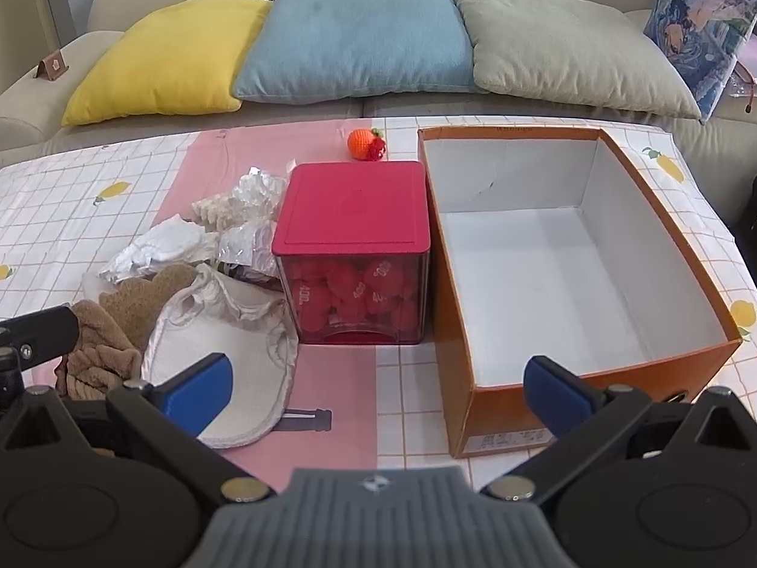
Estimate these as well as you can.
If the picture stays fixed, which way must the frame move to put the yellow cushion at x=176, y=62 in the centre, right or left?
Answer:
left
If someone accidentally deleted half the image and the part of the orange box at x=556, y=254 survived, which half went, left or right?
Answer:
left
